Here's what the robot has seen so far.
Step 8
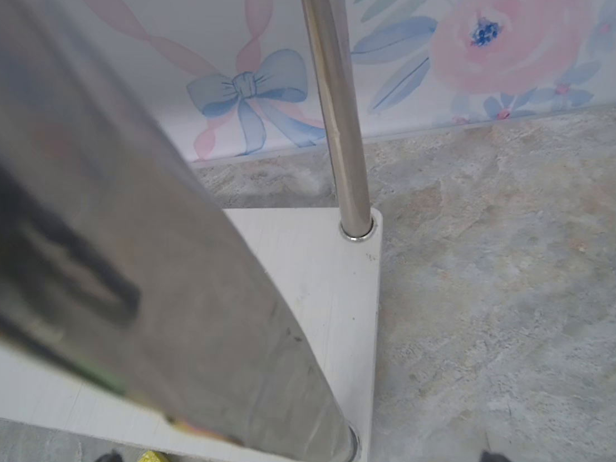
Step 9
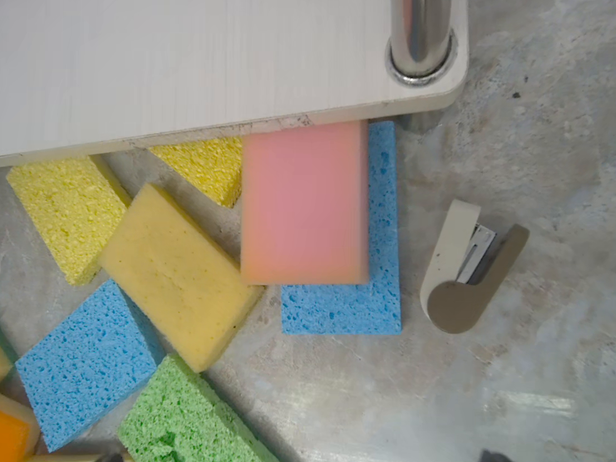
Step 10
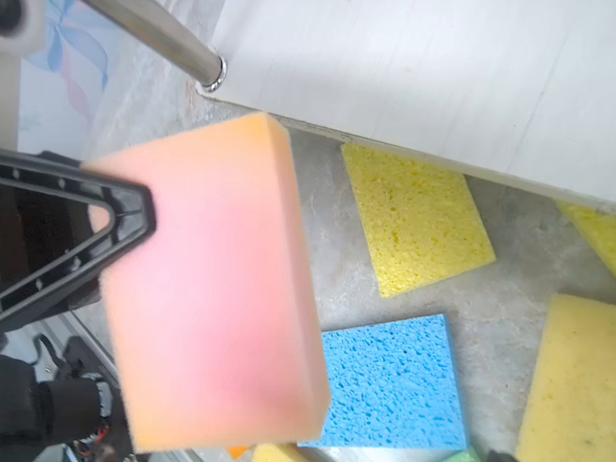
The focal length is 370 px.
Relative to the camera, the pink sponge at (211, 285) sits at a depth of 0.124 m.
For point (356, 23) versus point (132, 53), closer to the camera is point (356, 23).
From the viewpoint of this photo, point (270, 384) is 0.121 m away.
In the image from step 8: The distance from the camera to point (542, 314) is 0.316 m.
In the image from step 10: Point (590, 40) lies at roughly 0.192 m from the camera.
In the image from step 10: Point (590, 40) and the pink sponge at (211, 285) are 0.212 m apart.
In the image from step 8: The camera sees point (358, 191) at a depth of 0.277 m.
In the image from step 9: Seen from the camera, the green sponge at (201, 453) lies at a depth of 0.244 m.
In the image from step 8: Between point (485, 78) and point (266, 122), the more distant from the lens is point (266, 122).
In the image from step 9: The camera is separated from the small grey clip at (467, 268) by 0.207 m.
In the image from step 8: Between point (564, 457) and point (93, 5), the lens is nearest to point (564, 457).
